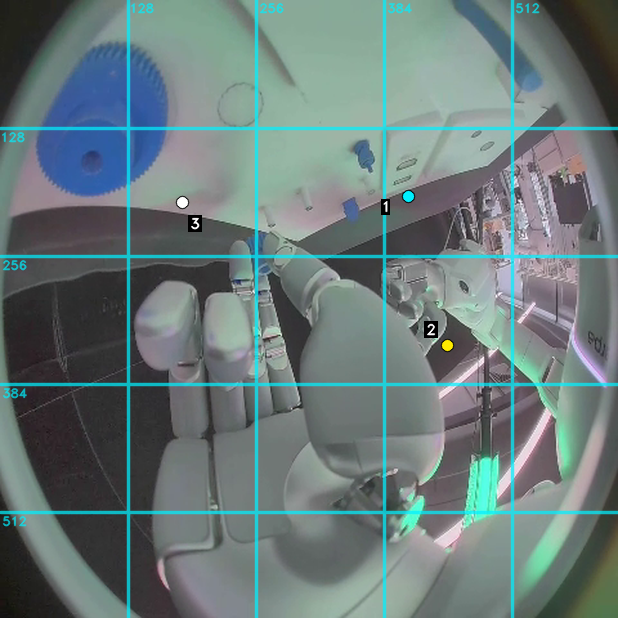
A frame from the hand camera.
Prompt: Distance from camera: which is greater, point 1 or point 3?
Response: point 1

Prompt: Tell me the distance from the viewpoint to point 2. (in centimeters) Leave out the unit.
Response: 112.0

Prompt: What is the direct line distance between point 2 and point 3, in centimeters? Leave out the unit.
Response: 165.7

